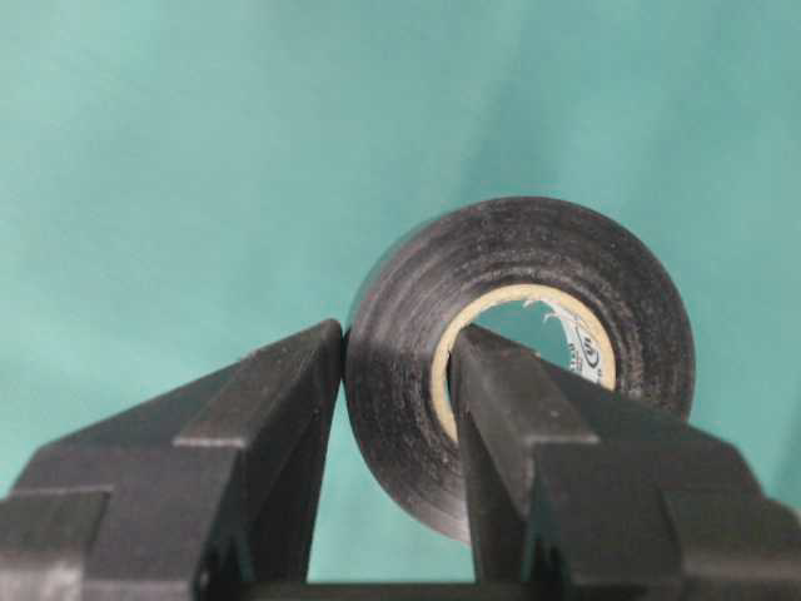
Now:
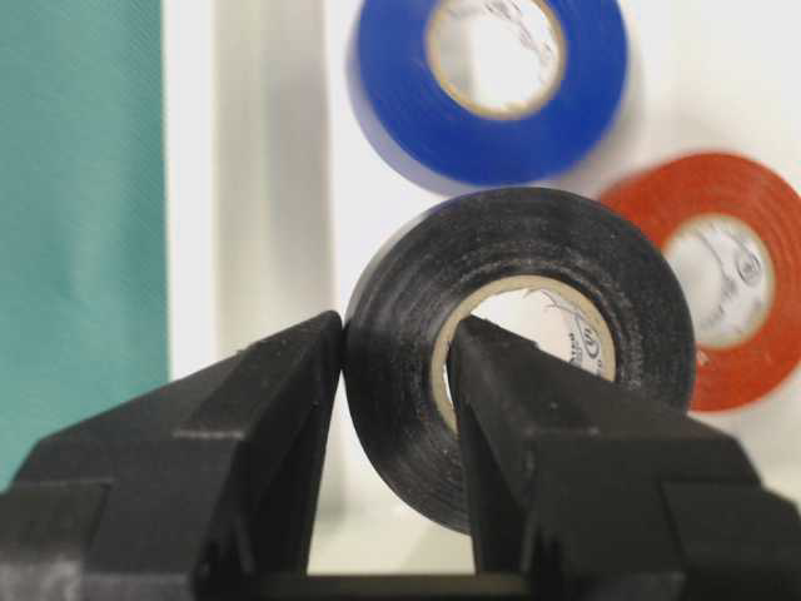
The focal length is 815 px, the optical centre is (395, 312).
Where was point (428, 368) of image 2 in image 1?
moved
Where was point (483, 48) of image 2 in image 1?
out of view
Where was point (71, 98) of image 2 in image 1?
[762, 380]
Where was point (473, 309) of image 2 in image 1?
moved
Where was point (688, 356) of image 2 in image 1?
moved
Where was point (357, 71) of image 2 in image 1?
out of view
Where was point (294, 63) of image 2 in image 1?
out of view
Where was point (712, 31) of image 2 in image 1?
out of view
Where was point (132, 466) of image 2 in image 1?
on the gripper
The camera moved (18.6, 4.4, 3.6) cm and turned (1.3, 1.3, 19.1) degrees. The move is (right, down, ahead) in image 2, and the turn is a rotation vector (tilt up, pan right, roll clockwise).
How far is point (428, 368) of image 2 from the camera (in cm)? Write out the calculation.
Same point in image 1: it moved, so can't triangulate
Estimated depth: about 14.9 cm
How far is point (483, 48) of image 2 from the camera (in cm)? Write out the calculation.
Same point in image 1: out of view, so can't triangulate
Estimated depth: about 22.8 cm
